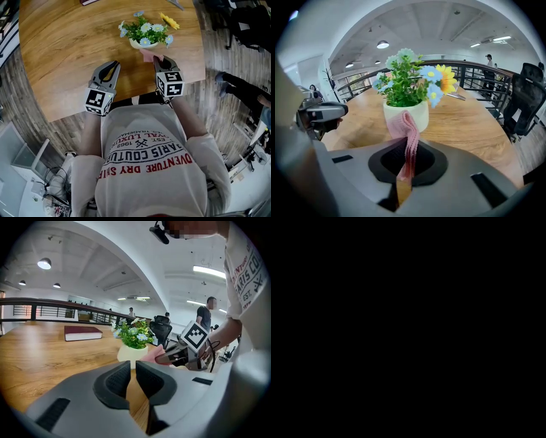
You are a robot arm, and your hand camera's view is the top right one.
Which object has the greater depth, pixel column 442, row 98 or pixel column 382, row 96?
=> pixel column 382, row 96
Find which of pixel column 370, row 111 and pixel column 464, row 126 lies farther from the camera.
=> pixel column 370, row 111
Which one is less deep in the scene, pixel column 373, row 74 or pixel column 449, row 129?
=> pixel column 449, row 129
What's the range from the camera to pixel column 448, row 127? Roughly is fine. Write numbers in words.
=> seventeen centimetres
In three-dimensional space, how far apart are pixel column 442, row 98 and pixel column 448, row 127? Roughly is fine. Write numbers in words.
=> seventeen centimetres
